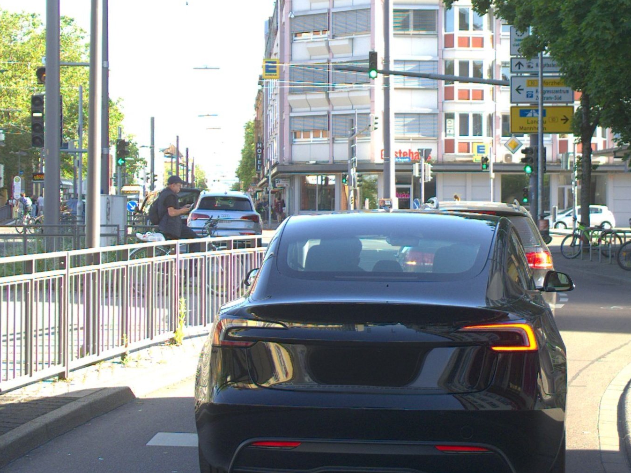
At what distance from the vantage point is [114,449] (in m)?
9.64

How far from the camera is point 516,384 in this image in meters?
7.28

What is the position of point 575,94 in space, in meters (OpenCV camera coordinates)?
(7.93, -4.29, 48.82)

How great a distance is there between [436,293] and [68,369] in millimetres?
4838

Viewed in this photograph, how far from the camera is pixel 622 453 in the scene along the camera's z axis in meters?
9.79

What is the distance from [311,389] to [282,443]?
277 mm

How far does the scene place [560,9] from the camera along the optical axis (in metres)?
34.4

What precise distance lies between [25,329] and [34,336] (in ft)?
0.72

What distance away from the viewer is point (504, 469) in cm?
727

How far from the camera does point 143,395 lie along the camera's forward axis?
11.6 meters

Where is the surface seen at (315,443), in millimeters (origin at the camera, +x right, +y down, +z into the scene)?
(2, 932, 7276)

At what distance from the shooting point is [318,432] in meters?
7.35

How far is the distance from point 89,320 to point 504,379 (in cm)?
527

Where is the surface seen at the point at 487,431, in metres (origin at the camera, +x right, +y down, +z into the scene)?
(0.77, 0.87, 7.21)

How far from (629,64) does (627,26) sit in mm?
6102

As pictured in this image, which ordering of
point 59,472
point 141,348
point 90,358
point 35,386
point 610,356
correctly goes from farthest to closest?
point 610,356 → point 141,348 → point 90,358 → point 35,386 → point 59,472

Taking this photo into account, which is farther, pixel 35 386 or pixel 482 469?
pixel 35 386

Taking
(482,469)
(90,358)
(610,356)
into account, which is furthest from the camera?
(610,356)

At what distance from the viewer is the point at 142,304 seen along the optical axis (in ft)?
43.3

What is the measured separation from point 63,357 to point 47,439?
192 centimetres

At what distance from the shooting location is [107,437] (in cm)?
1006

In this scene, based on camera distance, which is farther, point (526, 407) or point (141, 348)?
point (141, 348)

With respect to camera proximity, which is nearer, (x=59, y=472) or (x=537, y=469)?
(x=537, y=469)
